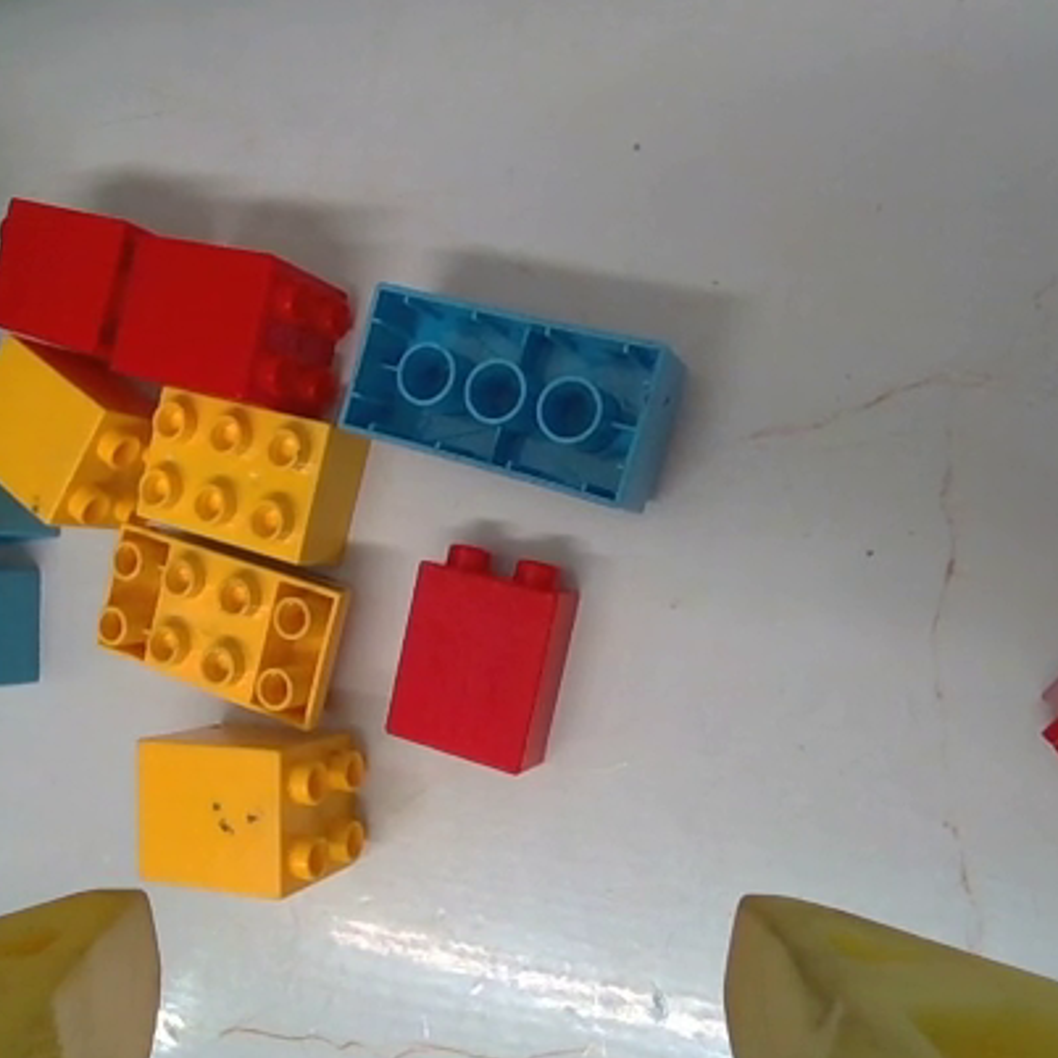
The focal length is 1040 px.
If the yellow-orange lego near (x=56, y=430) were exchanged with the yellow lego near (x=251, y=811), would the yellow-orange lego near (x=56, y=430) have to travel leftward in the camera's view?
No

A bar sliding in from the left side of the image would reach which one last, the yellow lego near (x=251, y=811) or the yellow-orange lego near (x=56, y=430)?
The yellow lego

